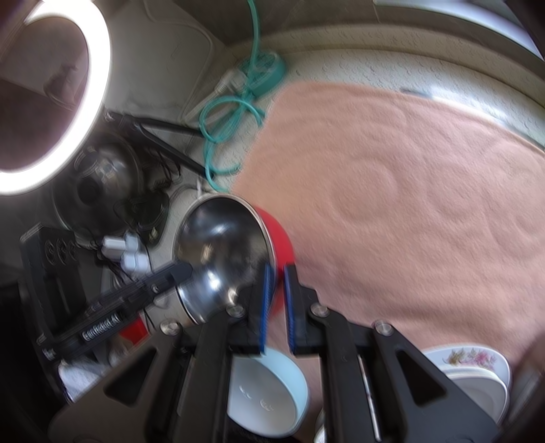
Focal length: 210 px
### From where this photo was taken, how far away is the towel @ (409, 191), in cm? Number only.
15.7

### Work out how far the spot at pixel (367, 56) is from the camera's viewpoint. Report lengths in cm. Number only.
23.8

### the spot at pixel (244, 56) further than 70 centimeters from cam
No.

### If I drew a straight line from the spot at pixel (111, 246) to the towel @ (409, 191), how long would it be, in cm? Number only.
49.8

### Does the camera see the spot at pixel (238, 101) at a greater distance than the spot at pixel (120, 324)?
Yes.

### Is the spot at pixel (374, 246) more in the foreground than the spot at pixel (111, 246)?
Yes.

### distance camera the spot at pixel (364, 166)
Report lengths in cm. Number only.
18.4

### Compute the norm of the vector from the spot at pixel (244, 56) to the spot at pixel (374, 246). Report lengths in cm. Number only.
48.7

